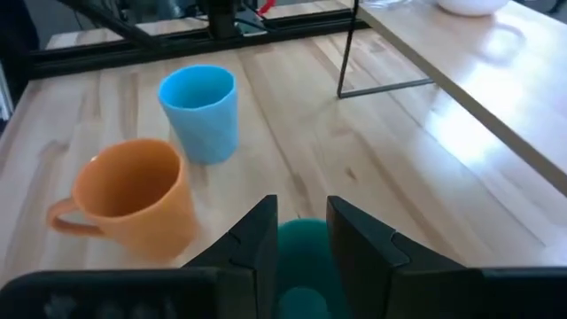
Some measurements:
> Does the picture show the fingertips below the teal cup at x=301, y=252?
No.
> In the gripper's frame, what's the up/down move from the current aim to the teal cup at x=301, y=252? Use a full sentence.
The up/down move of the end effector in its own frame that lines it up with the teal cup at x=301, y=252 is 9 centimetres down.
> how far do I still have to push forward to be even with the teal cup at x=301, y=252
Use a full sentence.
The teal cup at x=301, y=252 lies ahead of the gripper tips, along the gripper axis, by 9 centimetres.
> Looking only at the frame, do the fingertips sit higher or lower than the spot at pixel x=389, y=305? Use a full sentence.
In the frame, the fingertips appear higher than the spot at pixel x=389, y=305.
